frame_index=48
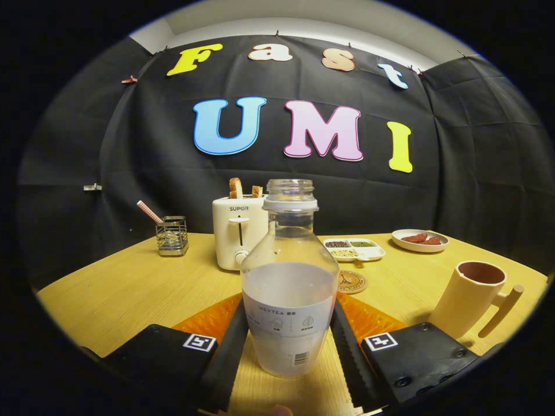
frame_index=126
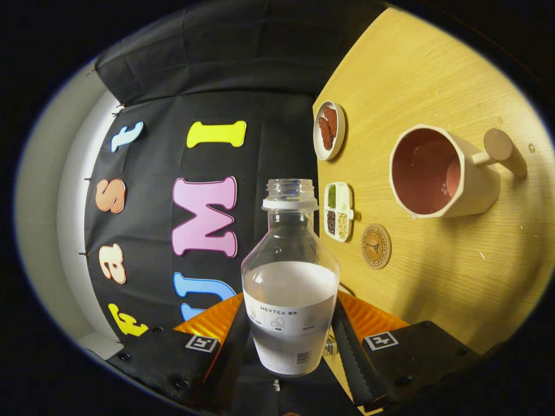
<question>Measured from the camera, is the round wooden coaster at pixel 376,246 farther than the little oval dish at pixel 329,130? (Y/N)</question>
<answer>N</answer>
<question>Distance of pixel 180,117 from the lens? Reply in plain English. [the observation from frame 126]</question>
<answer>0.807 metres from the camera.</answer>
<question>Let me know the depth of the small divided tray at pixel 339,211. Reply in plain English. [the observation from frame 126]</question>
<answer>It's 0.459 metres away.</answer>
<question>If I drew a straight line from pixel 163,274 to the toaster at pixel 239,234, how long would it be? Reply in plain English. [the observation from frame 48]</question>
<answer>Just about 0.214 metres.</answer>
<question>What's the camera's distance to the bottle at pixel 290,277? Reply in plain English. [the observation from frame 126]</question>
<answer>0.093 metres, roughly.</answer>
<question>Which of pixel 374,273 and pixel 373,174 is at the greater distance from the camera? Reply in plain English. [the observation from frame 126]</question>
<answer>Pixel 373,174 is deeper.</answer>
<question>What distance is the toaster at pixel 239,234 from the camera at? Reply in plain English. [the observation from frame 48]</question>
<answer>Its depth is about 0.347 metres.</answer>
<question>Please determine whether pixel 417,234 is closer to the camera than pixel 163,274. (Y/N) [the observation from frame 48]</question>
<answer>N</answer>
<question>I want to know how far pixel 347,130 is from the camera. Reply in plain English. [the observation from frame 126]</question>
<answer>The camera is 0.474 metres from pixel 347,130.</answer>
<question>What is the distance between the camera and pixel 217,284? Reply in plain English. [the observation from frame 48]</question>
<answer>0.320 metres.</answer>
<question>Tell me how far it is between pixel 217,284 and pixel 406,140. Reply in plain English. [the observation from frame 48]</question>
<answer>Best guess: 1.068 metres.</answer>
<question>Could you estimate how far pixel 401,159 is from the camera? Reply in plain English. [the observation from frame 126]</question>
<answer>Estimated at 0.144 metres.</answer>
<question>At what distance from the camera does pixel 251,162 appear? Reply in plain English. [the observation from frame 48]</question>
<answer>Pixel 251,162 sits about 0.700 metres away.</answer>
